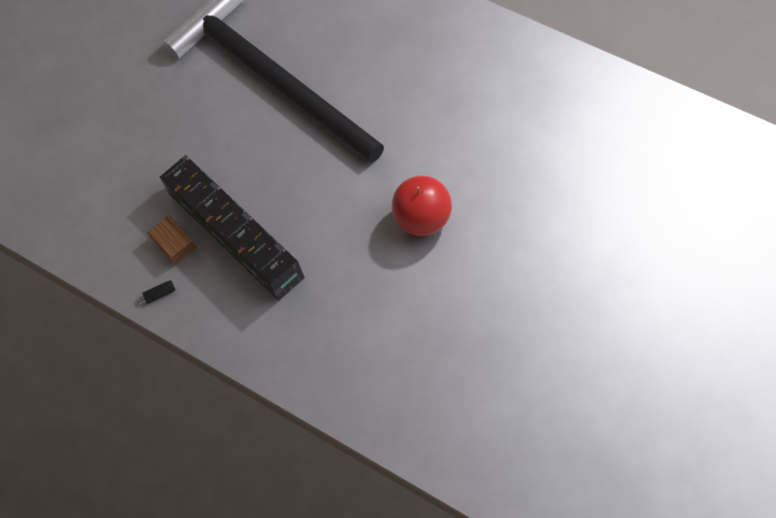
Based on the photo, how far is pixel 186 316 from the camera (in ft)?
4.65

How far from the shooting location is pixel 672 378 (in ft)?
4.34

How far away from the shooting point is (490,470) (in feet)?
4.28

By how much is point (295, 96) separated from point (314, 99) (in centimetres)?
2.5

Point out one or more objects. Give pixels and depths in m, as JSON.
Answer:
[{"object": "hammer", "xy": [269, 74], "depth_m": 1.513}, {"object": "box", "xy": [233, 227], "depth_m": 1.407}]

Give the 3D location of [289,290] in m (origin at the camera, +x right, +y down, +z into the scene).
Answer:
(-0.106, 0.034, 1.414)

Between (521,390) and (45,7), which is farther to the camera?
(45,7)

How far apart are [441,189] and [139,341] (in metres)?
0.87

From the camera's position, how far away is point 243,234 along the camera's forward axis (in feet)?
4.60

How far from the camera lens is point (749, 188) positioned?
140.4cm

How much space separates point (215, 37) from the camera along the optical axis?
1.55 metres

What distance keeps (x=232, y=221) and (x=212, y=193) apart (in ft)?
0.14

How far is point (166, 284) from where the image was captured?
142.8 centimetres

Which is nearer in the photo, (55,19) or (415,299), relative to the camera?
(415,299)

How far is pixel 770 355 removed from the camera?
132.0cm

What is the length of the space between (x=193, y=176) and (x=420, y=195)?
256 mm

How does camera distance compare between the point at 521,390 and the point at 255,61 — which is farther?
the point at 255,61

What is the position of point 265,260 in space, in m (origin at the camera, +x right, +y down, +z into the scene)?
(-0.129, 0.001, 1.386)
